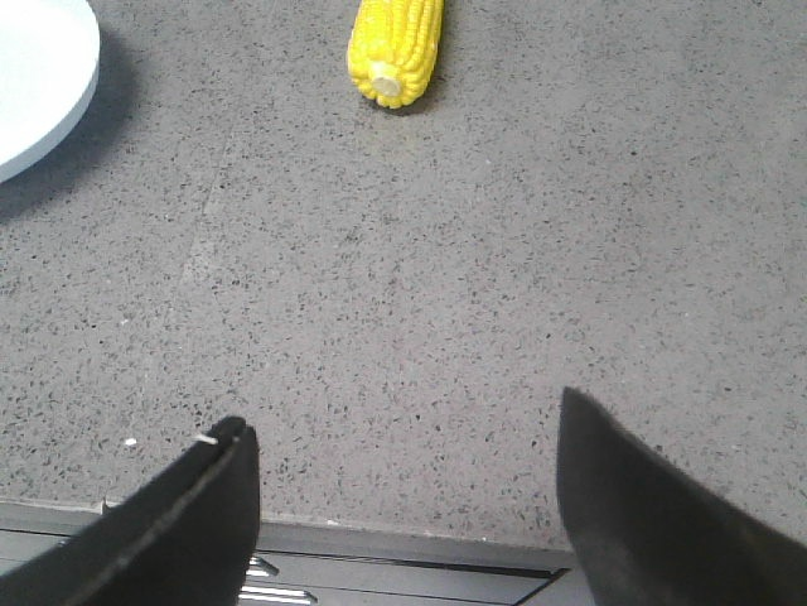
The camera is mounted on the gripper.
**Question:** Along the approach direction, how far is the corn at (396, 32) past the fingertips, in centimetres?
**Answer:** roughly 29 centimetres

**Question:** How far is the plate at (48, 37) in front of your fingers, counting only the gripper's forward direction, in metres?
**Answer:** roughly 0.35 metres

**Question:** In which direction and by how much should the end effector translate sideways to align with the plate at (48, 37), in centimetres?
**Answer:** 24 centimetres to the left

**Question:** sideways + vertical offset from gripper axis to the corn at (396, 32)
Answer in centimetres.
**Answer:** 1 centimetre to the left, then 8 centimetres up

